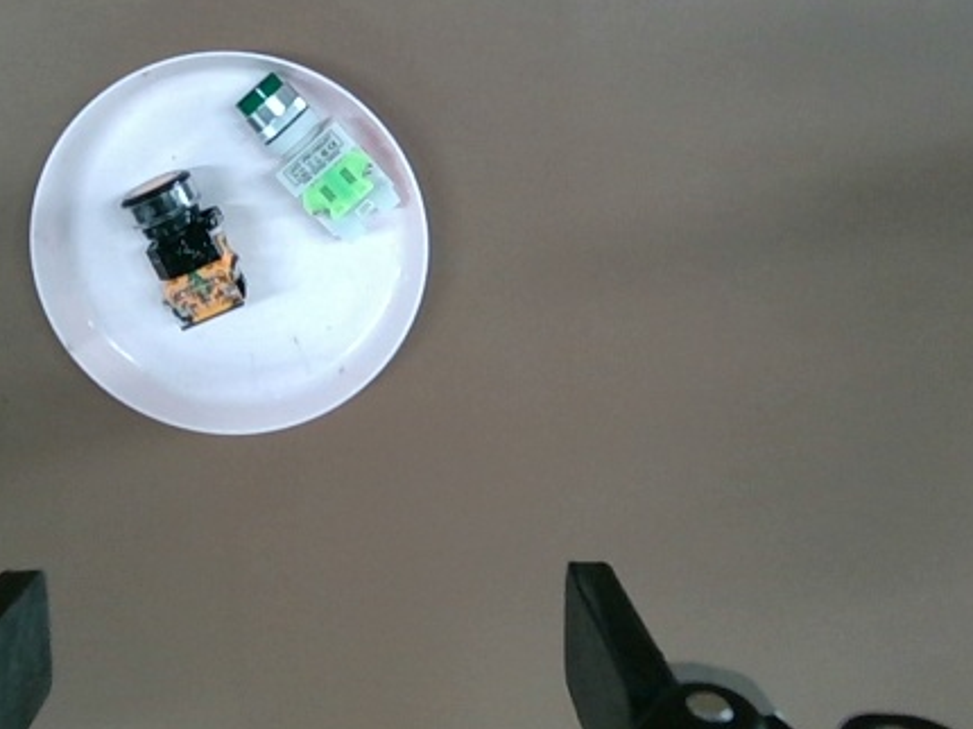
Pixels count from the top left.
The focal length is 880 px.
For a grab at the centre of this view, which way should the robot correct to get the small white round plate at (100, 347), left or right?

left

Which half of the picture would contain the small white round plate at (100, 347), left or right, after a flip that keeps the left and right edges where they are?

left

